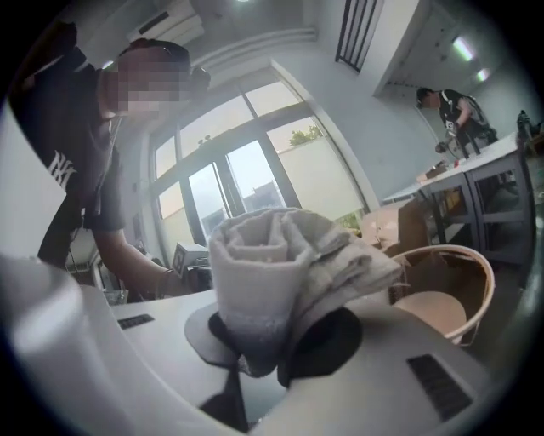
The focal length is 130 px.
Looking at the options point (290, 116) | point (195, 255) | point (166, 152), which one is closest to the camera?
point (195, 255)

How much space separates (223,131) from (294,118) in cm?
130.4

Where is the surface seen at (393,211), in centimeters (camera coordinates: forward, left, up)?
(75.0, -88.4, 4.6)

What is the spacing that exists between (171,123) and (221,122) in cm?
170.3

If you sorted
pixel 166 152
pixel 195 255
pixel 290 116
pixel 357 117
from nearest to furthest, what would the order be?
pixel 195 255, pixel 357 117, pixel 290 116, pixel 166 152

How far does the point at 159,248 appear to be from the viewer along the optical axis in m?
1.949

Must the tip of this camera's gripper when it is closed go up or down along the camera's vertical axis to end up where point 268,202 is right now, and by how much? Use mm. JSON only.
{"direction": "up", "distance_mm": 276}

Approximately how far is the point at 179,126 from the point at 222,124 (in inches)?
51.27

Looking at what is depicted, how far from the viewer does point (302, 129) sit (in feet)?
6.239

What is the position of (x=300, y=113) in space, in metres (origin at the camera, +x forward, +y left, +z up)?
(1.865, -0.449, 1.822)

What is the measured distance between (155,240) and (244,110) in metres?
3.053

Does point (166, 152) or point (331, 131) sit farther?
point (166, 152)

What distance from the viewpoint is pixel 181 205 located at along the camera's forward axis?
2.086 metres

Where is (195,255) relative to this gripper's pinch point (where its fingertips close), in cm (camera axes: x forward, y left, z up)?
(16.7, 18.2, -3.8)

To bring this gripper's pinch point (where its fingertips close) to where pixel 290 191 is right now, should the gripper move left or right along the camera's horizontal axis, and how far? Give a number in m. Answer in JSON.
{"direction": "right", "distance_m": 0.228}

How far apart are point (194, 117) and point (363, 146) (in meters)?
3.422

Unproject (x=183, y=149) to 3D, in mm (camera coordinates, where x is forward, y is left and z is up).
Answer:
(2149, 1903, 1419)

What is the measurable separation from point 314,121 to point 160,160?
3.371 meters

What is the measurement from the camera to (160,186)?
2140 mm

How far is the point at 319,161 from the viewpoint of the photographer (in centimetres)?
181.6

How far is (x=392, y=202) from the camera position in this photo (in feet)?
3.750

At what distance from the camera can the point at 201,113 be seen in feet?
7.219

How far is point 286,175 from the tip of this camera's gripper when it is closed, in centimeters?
185.5

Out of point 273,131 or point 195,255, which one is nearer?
point 195,255

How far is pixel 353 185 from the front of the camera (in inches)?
67.02

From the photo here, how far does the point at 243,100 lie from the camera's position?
2.071 m

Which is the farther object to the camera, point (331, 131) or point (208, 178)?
point (208, 178)
